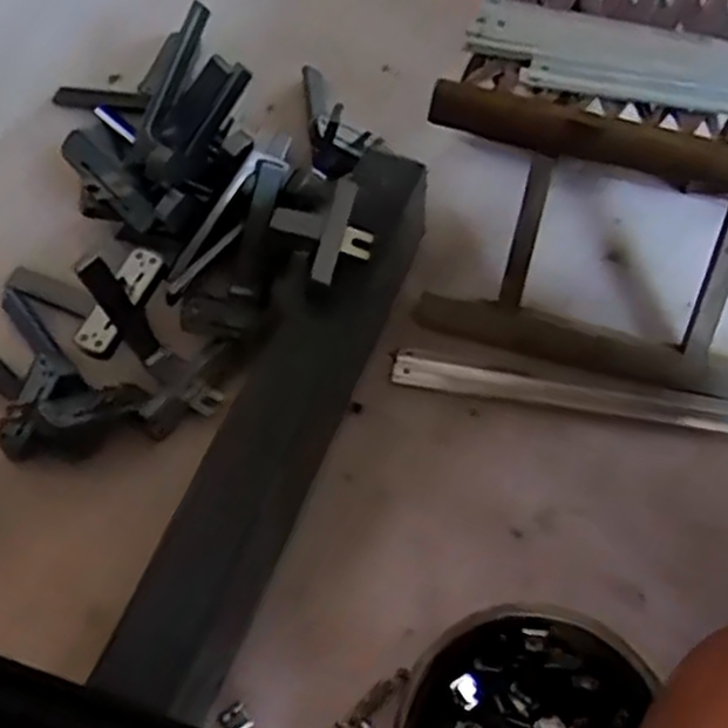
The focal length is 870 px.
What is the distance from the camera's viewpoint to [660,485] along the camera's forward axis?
0.687 metres

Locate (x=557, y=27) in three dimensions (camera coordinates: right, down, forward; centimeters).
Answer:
(13.1, -22.7, 57.7)

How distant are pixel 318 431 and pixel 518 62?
1.099 feet

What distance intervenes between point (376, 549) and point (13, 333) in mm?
376

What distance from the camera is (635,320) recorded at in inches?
33.67

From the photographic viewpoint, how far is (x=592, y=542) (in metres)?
0.653

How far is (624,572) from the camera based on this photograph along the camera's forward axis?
645 millimetres

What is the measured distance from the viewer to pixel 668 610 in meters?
0.632

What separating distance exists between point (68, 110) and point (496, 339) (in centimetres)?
50.5

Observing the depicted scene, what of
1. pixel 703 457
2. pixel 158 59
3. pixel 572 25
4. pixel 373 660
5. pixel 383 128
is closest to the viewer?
pixel 572 25

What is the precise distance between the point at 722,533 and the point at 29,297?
632 mm

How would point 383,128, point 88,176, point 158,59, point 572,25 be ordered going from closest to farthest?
point 572,25, point 88,176, point 158,59, point 383,128

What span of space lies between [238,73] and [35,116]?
0.284 m

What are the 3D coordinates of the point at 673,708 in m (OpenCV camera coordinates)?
(0.102, 0.114, 0.278)

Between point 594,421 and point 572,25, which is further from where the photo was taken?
point 594,421

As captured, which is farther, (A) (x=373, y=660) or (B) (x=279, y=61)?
(B) (x=279, y=61)

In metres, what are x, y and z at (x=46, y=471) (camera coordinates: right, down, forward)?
(-0.254, 0.087, 0.723)

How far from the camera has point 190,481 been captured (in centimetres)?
69.6

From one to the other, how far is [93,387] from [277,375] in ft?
0.490

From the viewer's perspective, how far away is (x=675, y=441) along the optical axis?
703 millimetres

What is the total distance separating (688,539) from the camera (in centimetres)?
67.2

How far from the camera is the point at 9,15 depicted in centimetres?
111.1

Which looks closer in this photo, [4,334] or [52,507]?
[52,507]
